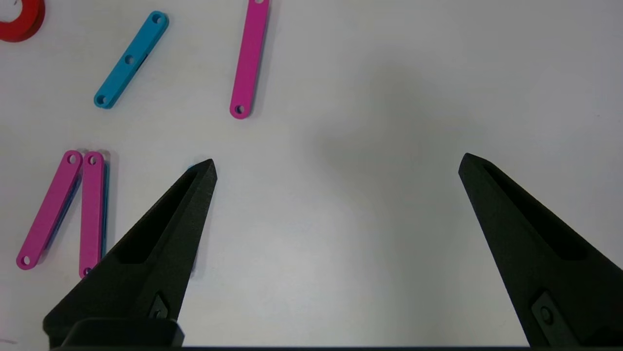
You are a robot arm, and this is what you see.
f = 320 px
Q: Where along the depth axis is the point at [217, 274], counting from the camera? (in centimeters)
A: Looks like 31.5 centimeters.
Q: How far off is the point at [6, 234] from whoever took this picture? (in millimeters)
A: Roughly 332 millimeters.
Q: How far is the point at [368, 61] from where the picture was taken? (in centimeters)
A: Somewhere near 31.7 centimeters.
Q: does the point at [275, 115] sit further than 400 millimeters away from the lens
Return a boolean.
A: False
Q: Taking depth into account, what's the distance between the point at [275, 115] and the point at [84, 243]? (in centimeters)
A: roughly 23.1 centimeters
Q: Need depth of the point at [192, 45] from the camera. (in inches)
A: The camera is 13.0 inches from the point at [192, 45].
